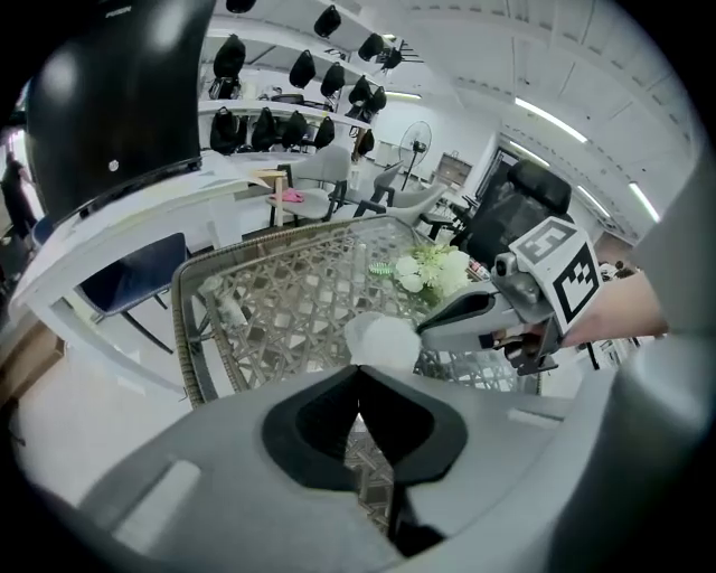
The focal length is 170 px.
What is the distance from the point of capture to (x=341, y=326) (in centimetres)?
24.8

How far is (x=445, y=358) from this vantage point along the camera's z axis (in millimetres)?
244

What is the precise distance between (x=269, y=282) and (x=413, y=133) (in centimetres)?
509.6

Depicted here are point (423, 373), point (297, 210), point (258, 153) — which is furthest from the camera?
point (258, 153)

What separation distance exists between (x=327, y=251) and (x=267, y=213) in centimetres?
139.0

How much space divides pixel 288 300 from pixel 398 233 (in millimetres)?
403

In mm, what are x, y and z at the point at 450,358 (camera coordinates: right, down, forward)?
(156, 126, 245)

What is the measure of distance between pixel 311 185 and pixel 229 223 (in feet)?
6.858

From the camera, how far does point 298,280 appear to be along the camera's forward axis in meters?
0.286

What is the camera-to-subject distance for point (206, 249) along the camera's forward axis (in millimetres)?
1004

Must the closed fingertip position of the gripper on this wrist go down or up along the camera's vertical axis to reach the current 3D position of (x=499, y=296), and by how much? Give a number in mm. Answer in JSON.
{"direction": "up", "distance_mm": 39}

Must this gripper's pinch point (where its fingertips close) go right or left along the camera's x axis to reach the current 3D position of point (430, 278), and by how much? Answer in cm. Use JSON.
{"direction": "right", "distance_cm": 12.3}

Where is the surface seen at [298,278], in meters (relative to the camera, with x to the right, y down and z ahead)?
(-0.104, -0.009, 0.291)

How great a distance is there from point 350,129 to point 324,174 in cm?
101.5

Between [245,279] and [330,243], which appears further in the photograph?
[330,243]

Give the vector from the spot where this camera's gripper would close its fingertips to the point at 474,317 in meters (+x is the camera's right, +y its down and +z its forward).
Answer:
(0.110, -0.019, 0.035)

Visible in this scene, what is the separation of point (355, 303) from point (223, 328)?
0.675 feet

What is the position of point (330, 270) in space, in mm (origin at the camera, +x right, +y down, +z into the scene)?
(-51, -25, 325)

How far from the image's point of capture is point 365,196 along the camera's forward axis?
135.3 centimetres

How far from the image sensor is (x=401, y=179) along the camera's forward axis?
4198 mm

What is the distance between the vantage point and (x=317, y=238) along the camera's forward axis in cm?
38.1

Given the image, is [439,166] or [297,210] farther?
[439,166]

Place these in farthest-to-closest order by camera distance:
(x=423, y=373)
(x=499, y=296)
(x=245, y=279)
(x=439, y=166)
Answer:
(x=439, y=166) > (x=245, y=279) > (x=423, y=373) > (x=499, y=296)

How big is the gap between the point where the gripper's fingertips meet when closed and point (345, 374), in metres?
0.023

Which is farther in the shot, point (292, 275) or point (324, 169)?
point (324, 169)

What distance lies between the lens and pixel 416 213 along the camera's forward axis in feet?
2.416

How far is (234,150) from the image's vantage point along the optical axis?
1.206m
